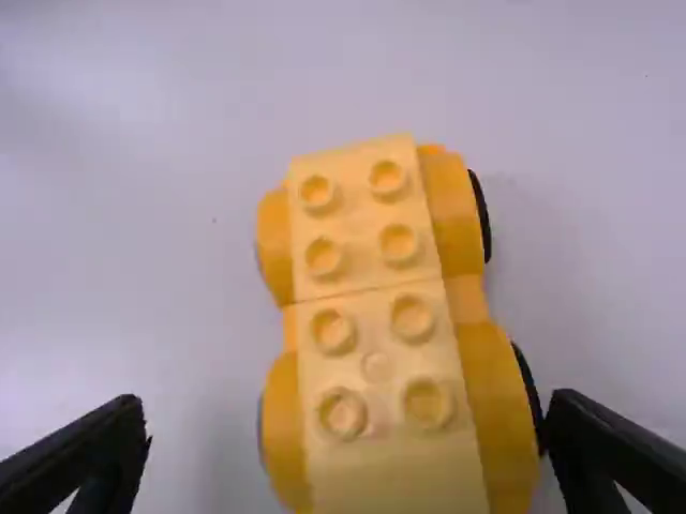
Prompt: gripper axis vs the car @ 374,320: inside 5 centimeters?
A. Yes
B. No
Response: A

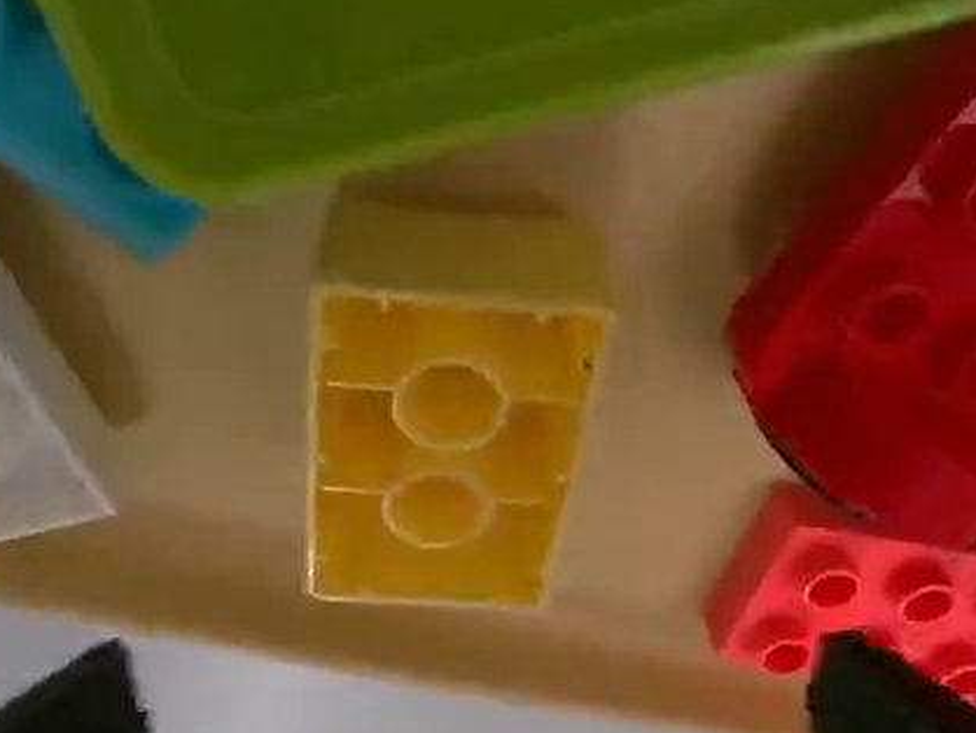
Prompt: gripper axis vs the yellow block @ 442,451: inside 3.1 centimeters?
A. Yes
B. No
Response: A

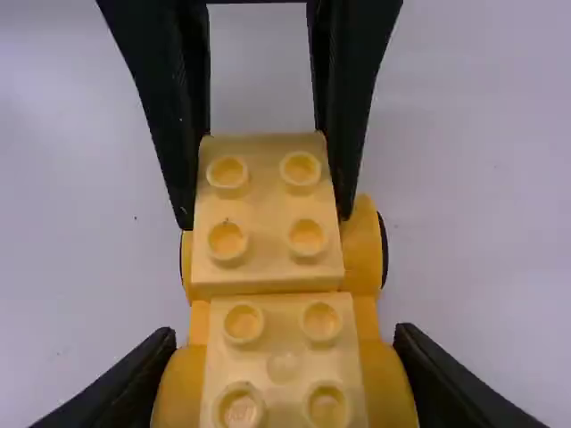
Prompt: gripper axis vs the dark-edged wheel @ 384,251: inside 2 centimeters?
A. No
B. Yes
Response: A

